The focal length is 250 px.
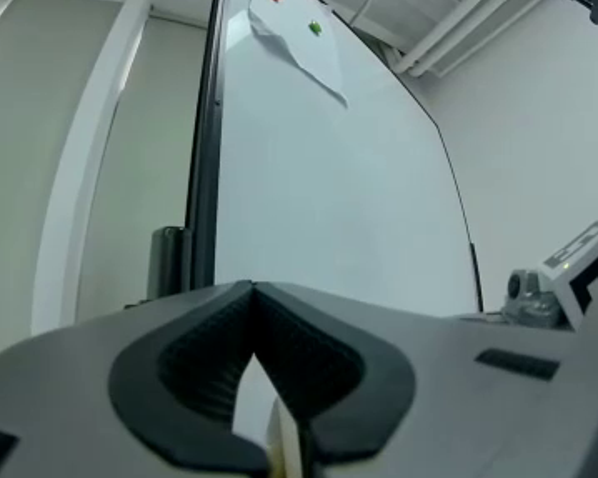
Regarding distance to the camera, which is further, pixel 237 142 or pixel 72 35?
pixel 72 35

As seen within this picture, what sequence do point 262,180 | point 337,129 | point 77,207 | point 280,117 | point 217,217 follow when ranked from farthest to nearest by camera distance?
point 77,207
point 337,129
point 280,117
point 262,180
point 217,217

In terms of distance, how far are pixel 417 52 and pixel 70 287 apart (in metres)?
2.415

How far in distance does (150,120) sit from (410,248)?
3.719 feet

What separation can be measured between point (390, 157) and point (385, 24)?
192.0 centimetres

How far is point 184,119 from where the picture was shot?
1025 mm

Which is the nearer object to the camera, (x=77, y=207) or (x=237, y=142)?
(x=237, y=142)

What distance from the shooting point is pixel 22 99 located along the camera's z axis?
0.589 meters

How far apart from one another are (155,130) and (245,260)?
1.079 meters

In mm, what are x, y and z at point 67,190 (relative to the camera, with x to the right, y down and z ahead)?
(-746, -112, 604)

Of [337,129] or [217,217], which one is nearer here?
[217,217]

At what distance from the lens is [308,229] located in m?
0.256

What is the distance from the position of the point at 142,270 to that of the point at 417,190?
966 mm

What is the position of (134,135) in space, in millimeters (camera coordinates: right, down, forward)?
(-722, -425, 885)

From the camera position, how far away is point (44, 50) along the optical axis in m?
0.608

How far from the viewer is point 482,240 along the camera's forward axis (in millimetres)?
1707

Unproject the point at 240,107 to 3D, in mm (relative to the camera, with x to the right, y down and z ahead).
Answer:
(-53, -122, 208)

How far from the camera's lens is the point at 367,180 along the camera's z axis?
14.72 inches

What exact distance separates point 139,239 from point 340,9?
6.055 ft

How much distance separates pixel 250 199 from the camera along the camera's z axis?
0.206 metres

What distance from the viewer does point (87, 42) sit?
729 millimetres

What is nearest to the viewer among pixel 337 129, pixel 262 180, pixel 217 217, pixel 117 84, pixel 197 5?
pixel 217 217

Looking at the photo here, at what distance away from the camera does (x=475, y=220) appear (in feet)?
5.710
